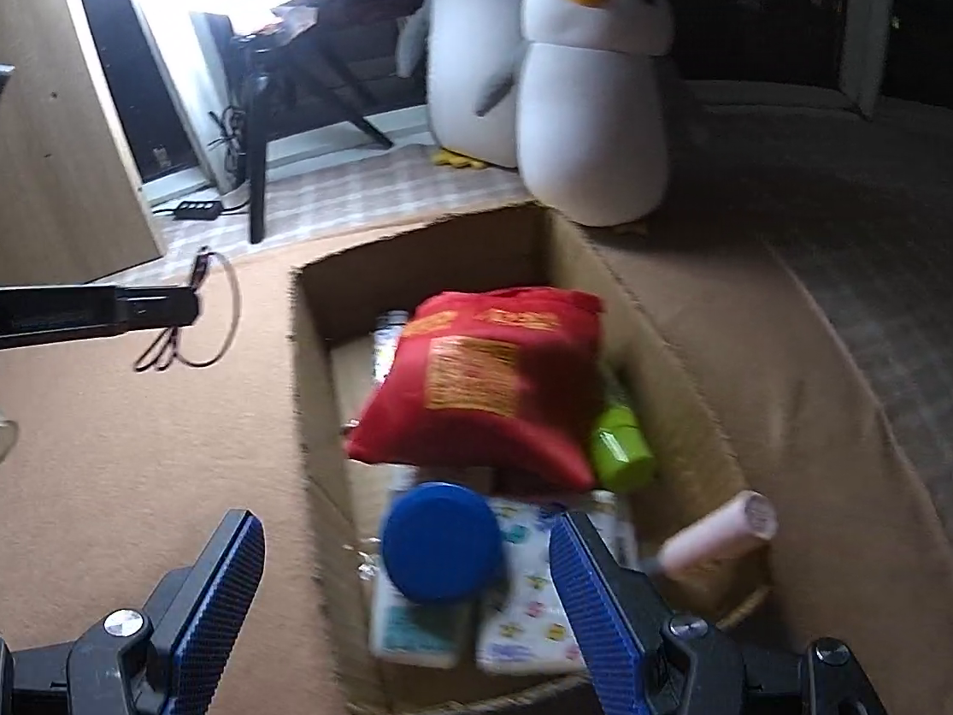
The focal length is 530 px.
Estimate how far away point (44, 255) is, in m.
0.480
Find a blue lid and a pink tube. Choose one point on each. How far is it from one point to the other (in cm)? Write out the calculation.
Blue lid: pixel (442, 535), depth ≈ 19.5 cm
Pink tube: pixel (732, 531), depth ≈ 15.4 cm
Difference in the image plane ≈ 10.1 cm
Depth difference = 19.5 − 15.4 = 4.1 cm
Straight-line distance = √(difference in the image plane² + depth difference²) = √(10.1² + 4.1²) = 10.9 cm
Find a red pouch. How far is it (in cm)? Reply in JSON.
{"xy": [494, 381], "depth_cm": 21.5}
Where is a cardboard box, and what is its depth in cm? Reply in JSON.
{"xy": [518, 245], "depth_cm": 33.1}
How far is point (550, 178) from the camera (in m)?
0.353
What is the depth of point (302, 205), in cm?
49.6
